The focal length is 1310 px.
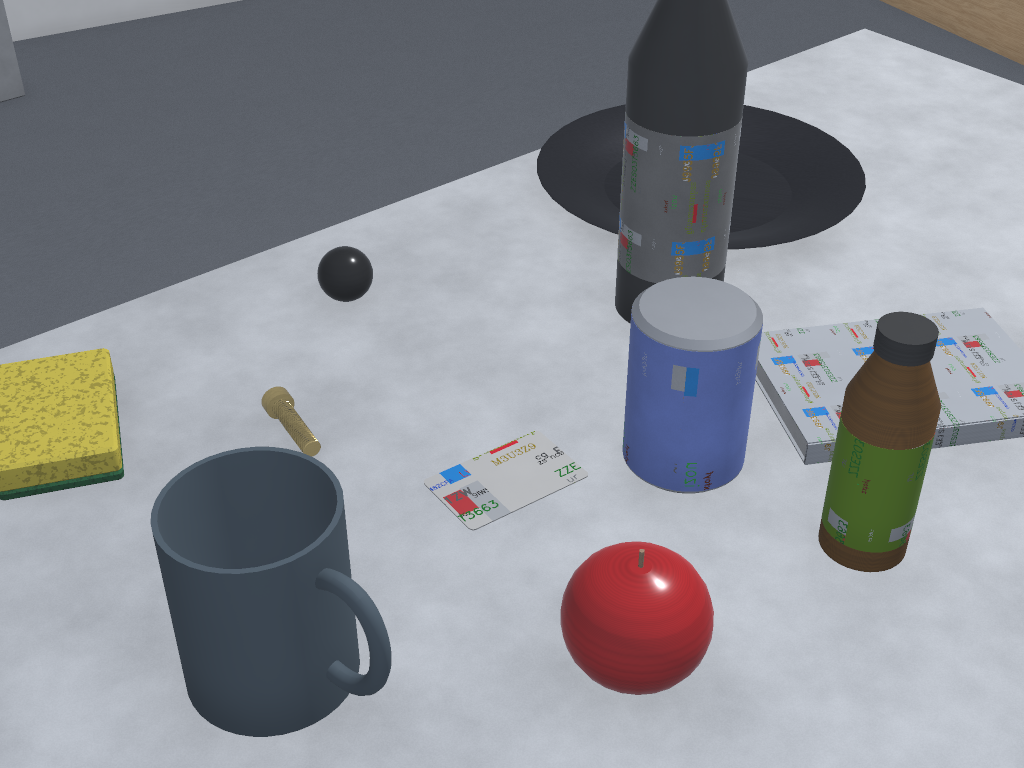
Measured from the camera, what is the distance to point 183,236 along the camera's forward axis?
8.470 feet

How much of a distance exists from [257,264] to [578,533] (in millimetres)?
376

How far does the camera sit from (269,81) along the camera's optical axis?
319.4 cm

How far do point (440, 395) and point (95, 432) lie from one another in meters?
0.216

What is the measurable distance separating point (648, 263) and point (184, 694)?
0.418 metres

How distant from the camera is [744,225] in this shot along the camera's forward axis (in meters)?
1.027

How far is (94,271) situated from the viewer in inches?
97.43

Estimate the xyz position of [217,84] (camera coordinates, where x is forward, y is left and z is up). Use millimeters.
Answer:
(3179, 717, 729)

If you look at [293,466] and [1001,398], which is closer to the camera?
[293,466]

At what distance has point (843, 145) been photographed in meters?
1.100

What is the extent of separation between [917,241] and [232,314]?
1.721 feet

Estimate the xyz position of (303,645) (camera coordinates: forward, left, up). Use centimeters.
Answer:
(60.4, 9.6, -12.1)

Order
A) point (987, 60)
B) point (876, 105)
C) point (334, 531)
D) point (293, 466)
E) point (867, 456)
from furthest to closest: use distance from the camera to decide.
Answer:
point (987, 60), point (876, 105), point (867, 456), point (293, 466), point (334, 531)

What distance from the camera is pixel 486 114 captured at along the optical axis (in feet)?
9.975

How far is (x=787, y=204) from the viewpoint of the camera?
41.53 inches

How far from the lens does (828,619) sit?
0.693 metres

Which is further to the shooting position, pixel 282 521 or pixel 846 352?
pixel 846 352
